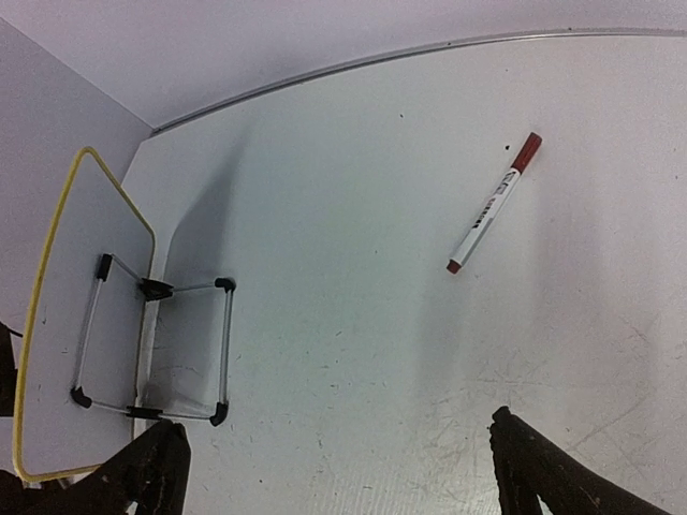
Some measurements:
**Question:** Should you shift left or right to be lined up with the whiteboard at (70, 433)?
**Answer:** left

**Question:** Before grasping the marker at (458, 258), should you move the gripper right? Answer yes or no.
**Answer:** Yes

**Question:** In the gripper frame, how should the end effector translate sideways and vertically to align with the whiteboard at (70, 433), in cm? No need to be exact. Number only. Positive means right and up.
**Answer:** (-25, -18)

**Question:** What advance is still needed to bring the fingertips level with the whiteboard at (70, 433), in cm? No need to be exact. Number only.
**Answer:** 10

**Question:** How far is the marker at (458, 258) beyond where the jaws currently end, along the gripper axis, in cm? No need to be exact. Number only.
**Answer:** 18

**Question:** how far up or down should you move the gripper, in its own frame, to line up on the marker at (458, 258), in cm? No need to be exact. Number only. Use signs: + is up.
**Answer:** -3

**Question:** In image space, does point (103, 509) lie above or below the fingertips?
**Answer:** Below

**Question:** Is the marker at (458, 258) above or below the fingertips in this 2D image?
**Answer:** Above

